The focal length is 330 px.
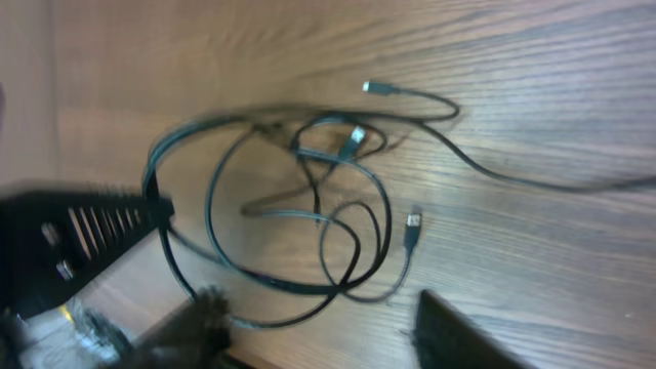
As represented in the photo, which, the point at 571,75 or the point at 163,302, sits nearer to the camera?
the point at 571,75

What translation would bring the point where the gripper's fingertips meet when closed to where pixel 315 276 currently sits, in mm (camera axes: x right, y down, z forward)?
(-13, 87, 339)

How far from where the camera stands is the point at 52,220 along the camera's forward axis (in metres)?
0.167

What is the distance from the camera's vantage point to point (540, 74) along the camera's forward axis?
0.296 metres

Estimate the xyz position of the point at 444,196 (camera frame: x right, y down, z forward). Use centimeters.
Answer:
(12.4, 1.4, 34.6)

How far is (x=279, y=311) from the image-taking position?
1.536ft

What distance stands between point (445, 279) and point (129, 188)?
0.566m

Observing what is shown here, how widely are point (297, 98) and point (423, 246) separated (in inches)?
9.19

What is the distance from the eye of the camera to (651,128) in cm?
26.4

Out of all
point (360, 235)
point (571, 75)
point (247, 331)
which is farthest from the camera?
point (247, 331)

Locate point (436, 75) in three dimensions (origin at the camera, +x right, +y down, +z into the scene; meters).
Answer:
(0.113, -0.110, 0.339)

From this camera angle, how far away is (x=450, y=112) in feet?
1.101

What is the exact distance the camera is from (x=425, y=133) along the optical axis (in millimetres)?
349

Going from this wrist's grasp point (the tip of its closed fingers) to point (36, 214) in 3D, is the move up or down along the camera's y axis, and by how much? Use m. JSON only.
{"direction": "up", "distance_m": 0.019}

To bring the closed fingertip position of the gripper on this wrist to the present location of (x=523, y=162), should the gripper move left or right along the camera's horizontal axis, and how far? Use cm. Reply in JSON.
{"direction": "right", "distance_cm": 18.5}

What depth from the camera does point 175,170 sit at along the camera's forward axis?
54.7cm

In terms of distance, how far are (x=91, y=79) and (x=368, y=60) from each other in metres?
0.579

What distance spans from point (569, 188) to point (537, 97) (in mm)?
85

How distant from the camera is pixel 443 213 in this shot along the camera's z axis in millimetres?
348

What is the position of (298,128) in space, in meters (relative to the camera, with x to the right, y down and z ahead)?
(-0.034, -0.069, 0.425)

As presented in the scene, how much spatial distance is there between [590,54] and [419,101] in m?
0.146

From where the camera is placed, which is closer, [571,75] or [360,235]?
[571,75]

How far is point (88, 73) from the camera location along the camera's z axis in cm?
64.8

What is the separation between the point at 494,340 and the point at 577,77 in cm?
26.1

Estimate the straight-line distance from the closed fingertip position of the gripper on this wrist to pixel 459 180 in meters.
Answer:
0.281

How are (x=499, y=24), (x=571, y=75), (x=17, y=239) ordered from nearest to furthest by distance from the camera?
(x=17, y=239), (x=571, y=75), (x=499, y=24)

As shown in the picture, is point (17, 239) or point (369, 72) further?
point (369, 72)
